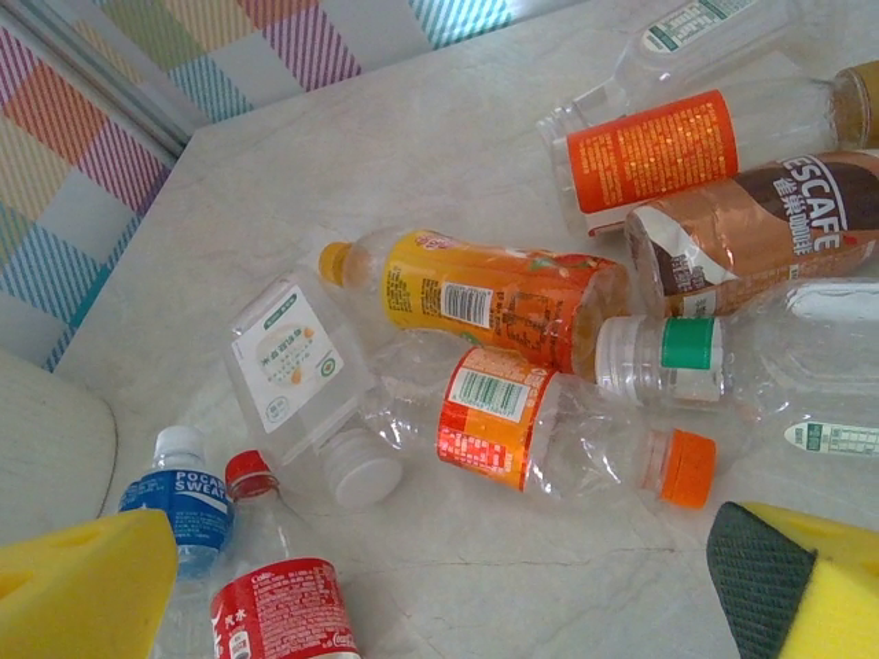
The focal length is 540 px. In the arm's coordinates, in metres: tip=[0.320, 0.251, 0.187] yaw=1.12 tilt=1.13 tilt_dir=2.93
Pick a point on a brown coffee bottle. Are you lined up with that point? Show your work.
Brown coffee bottle: at (769, 220)
Where the gripper would land if lowered vertically: (633, 632)
Error right in the image ≈ 0.096 m
Error up in the image ≈ 0.137 m
Image right, in the arm's axes = (cos(yaw), sin(yaw)) = (cos(1.12), sin(1.12)) = (0.436, 0.900)
Image up, in the arm's axes = (-sin(yaw), cos(yaw)) = (-0.900, 0.436)
Move = error right × image right + error up × image up = 0.096 × (0.436, 0.900) + 0.137 × (-0.900, 0.436) = (-0.081, 0.146) m
New position = tip + move = (0.320, 0.251) + (-0.081, 0.146) = (0.239, 0.397) m
Length of the move = √((-0.081)² + 0.146²) = 0.167 m
Lined up (within 0.02 m)? 0.167 ≥ 0.02, so no
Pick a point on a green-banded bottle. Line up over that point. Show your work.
Green-banded bottle: at (714, 360)
Where the gripper would land if lowered vertically: (633, 632)
Error right in the image ≈ 0.059 m
Error up in the image ≈ 0.086 m
Image right, in the arm's axes = (cos(yaw), sin(yaw)) = (cos(1.12), sin(1.12)) = (0.436, 0.900)
Image up, in the arm's axes = (-sin(yaw), cos(yaw)) = (-0.900, 0.436)
Move = error right × image right + error up × image up = 0.059 × (0.436, 0.900) + 0.086 × (-0.900, 0.436) = (-0.052, 0.091) m
New position = tip + move = (0.320, 0.251) + (-0.052, 0.091) = (0.268, 0.342) m
Length of the move = √((-0.052)² + 0.091²) = 0.105 m
Lined up before the move (within 0.02 m)? 0.105 ≥ 0.02, so no
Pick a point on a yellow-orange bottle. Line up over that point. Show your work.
Yellow-orange bottle: at (481, 295)
Where the gripper would land if lowered vertically: (633, 632)
Error right in the image ≈ -0.031 m
Error up in the image ≈ 0.144 m
Image right, in the arm's axes = (cos(yaw), sin(yaw)) = (cos(1.12), sin(1.12)) = (0.436, 0.900)
Image up, in the arm's axes = (-sin(yaw), cos(yaw)) = (-0.900, 0.436)
Move = error right × image right + error up × image up = -0.031 × (0.436, 0.900) + 0.144 × (-0.900, 0.436) = (-0.143, 0.035) m
New position = tip + move = (0.320, 0.251) + (-0.143, 0.035) = (0.177, 0.286) m
Length of the move = √((-0.143)² + 0.035²) = 0.147 m
Lined up before the move (within 0.02 m)? 0.147 ≥ 0.02, so no
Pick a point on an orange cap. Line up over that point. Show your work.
Orange cap: at (688, 468)
Where the gripper would land if lowered vertically: (633, 632)
Error right in the image ≈ 0.039 m
Error up in the image ≈ 0.053 m
Image right, in the arm's axes = (cos(yaw), sin(yaw)) = (cos(1.12), sin(1.12)) = (0.436, 0.900)
Image up, in the arm's axes = (-sin(yaw), cos(yaw)) = (-0.900, 0.436)
Move = error right × image right + error up × image up = 0.039 × (0.436, 0.900) + 0.053 × (-0.900, 0.436) = (-0.031, 0.058) m
New position = tip + move = (0.320, 0.251) + (-0.031, 0.058) = (0.289, 0.309) m
Length of the move = √((-0.031)² + 0.058²) = 0.066 m
Lined up before the move (within 0.02 m)? 0.066 ≥ 0.02, so no
